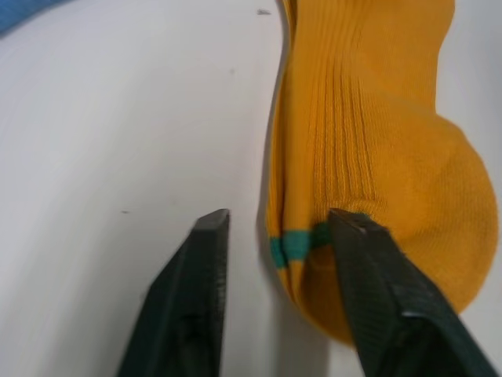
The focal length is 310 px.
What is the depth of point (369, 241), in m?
0.072
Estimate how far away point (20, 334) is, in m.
0.089
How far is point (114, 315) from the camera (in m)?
0.094
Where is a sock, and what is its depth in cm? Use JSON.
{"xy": [363, 144], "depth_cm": 11.4}
